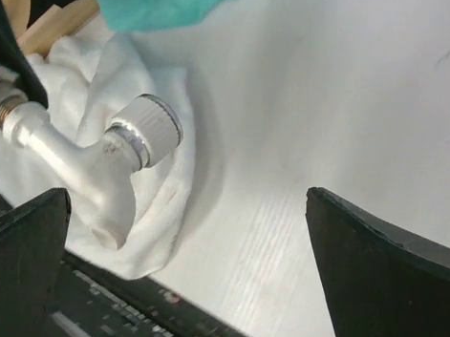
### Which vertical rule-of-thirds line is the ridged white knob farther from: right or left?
Right.

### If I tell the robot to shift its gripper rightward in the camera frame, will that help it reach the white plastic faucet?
No.

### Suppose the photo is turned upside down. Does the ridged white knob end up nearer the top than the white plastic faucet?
No.

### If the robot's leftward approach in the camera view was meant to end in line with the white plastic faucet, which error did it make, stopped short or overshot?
Stopped short.

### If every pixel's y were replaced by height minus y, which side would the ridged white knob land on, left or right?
Left.

